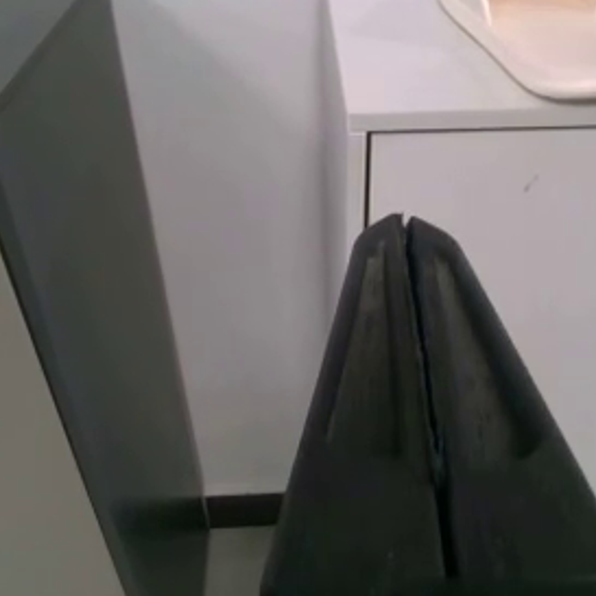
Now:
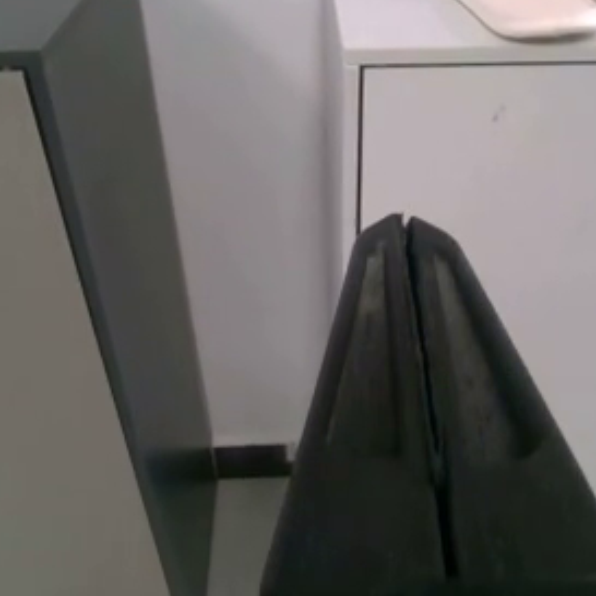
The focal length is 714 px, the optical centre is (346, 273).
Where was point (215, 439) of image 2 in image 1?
[206, 488]
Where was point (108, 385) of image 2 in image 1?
[79, 474]
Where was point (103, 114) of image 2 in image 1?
[71, 171]
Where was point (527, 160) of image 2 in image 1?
[561, 235]
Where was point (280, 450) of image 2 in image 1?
[278, 498]
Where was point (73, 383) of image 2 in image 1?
[39, 473]
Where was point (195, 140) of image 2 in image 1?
[182, 181]
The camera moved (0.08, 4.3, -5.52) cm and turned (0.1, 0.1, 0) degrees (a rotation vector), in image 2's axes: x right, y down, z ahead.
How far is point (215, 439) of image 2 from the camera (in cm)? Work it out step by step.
Same point in image 1: (206, 488)
Lens distortion: small
With the camera's turn undone = (206, 488) rotated by (-0.1, -0.1, 0) degrees = (205, 489)
Disparity in y = 489 - 439 = 50 px
Pixels from centre = 489 - 273 = 216 px
Depth = (focal length × move down - pixels from centre × move ahead) / disparity = (714 × 4.3 - 216 × (-5.52)) / 50 = (3070.2 - (-1192.32)) / 50 = 4262.52 / 50 = 85.3 cm
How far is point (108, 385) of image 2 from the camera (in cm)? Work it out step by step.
Same point in image 1: (79, 474)
Lens distortion: small
With the camera's turn undone = (79, 474) rotated by (-0.1, -0.1, 0) degrees = (77, 475)
Disparity in y = 475 - 385 = 90 px
Pixels from centre = 475 - 273 = 202 px
Depth = (focal length × move down - pixels from centre × move ahead) / disparity = (714 × 4.3 - 202 × (-5.52)) / 90 = (3070.2 - (-1115.04)) / 90 = 4185.24 / 90 = 46.5 cm
